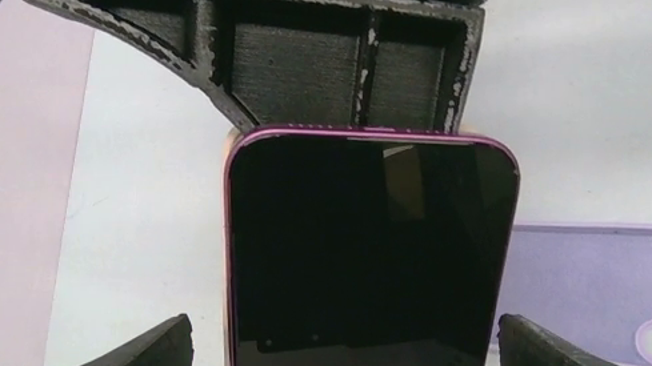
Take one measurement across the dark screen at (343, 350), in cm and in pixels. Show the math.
True size ~ 6.8 cm
Endpoints: (226, 350), (486, 350)
Size in the image = 486 - 226 = 260 px
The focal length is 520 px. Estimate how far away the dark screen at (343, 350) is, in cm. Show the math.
Distance from the camera = focal length * true size / size in the image = 520 * 6.8 / 260 = 13.6 cm
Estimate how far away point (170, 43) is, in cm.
11.7
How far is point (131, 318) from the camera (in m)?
0.485
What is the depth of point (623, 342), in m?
0.270
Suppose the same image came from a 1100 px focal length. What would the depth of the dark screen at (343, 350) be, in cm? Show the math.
Distance from the camera = focal length * true size / size in the image = 1100 * 6.8 / 260 = 28.8 cm
